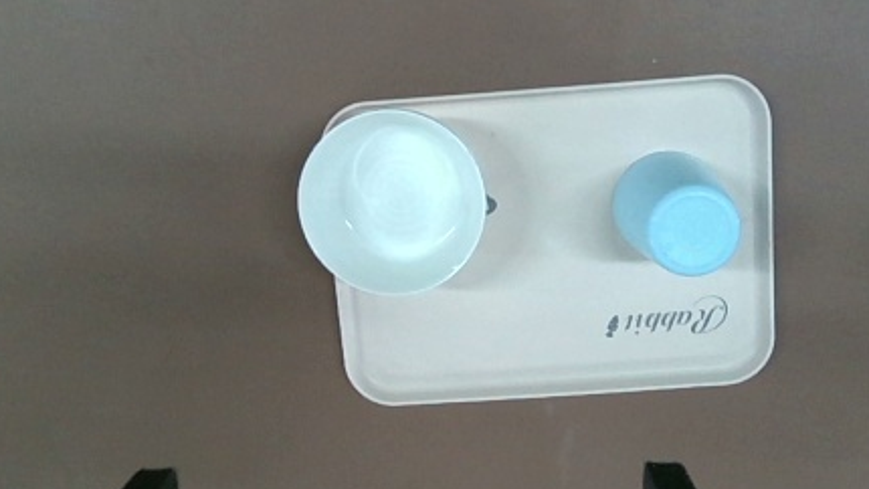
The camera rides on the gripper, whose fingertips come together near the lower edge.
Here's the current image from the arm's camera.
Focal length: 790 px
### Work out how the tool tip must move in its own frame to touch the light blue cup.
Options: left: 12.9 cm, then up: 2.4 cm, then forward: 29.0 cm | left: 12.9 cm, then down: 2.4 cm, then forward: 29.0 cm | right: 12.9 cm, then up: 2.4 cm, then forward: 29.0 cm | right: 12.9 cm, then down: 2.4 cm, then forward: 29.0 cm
right: 12.9 cm, then up: 2.4 cm, then forward: 29.0 cm

